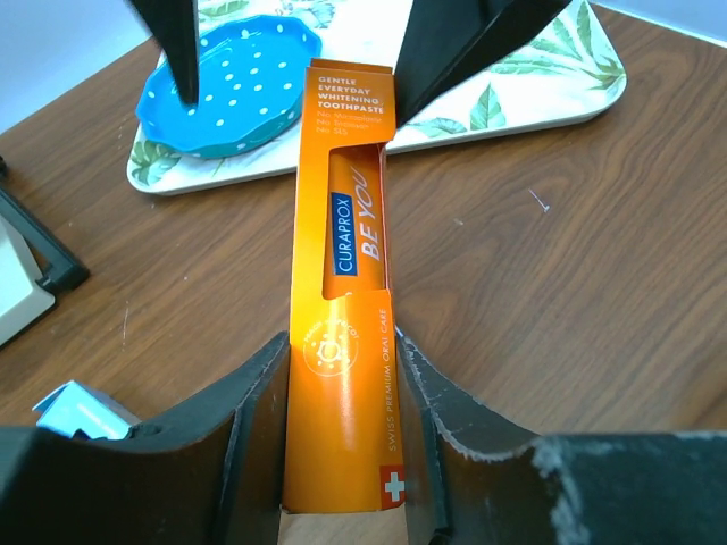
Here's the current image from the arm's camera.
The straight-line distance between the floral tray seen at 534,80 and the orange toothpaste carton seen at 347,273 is 34 cm.
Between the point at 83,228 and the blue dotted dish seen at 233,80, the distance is 21 cm.
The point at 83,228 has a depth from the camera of 41 cm.
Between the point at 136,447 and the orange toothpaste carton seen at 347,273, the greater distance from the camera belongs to the orange toothpaste carton seen at 347,273.
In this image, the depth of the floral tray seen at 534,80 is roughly 39 cm.
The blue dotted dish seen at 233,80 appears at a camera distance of 45 cm.
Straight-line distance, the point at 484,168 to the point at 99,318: 34 cm.
